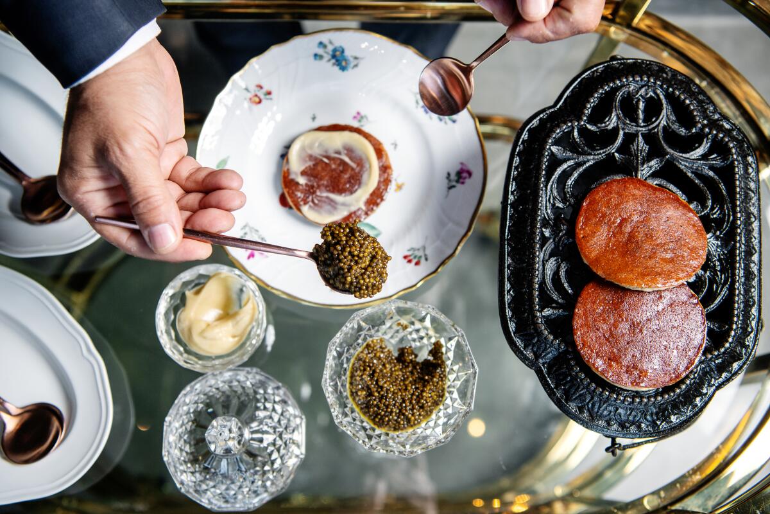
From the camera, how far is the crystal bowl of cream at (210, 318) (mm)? 504 mm
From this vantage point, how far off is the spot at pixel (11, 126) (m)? 0.527 m
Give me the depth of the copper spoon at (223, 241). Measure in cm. 44.7 cm
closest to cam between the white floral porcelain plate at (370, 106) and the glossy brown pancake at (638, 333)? the glossy brown pancake
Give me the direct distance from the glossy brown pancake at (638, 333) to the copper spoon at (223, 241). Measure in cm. 26.2 cm
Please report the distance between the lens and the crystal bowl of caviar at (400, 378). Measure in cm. 49.1 cm
